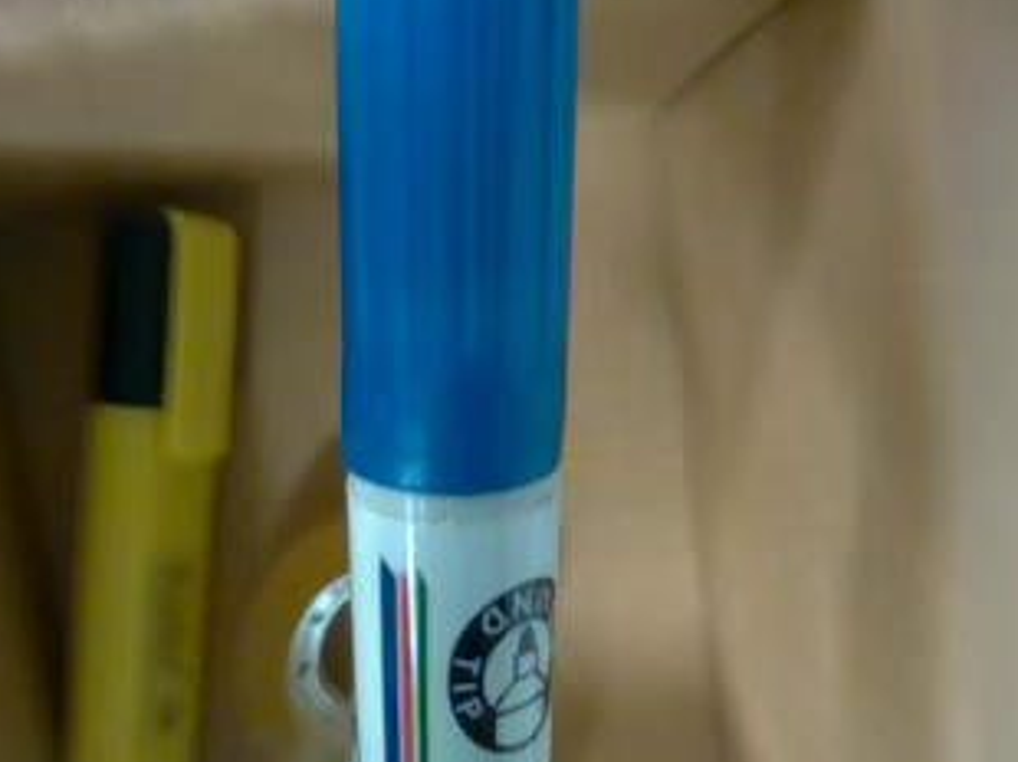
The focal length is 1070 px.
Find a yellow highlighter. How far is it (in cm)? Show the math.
Pixel: (169, 251)
Edges: (82, 525), (210, 534)
Span in pixels = √((210 − 82)² + (534 − 525)²) = 128 px
True span ≈ 2.4 cm
Distance = focal length × true span / span in pixels = 1070 × 2.4 / 128 = 20.1 cm
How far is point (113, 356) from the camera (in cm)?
19.1
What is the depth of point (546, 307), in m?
0.065
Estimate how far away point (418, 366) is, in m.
0.064
